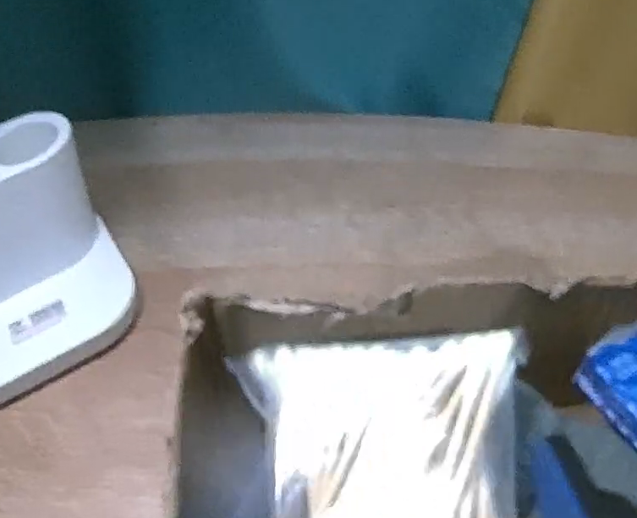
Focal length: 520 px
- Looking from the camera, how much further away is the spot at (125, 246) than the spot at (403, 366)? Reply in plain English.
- How much farther the spot at (125, 246) is than the spot at (403, 366) from the camera: 5.2 in.
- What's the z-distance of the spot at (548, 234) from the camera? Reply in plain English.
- The photo places the spot at (548, 234) at a depth of 11.2 in.
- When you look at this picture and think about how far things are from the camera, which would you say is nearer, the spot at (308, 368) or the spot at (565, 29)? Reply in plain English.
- When the spot at (308, 368) and the spot at (565, 29) are compared by distance to the camera, the closer is the spot at (308, 368).
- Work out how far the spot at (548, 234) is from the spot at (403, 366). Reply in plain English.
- The Euclidean distance from the spot at (548, 234) to the spot at (403, 366) measures 7.8 in.
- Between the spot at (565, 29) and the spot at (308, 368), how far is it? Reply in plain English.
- The actual distance between the spot at (308, 368) and the spot at (565, 29) is close to 12.8 in.
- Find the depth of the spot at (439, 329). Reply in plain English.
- The camera is separated from the spot at (439, 329) by 5.9 in.
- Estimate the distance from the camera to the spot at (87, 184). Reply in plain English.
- The camera depth at the spot at (87, 184) is 11.9 in.
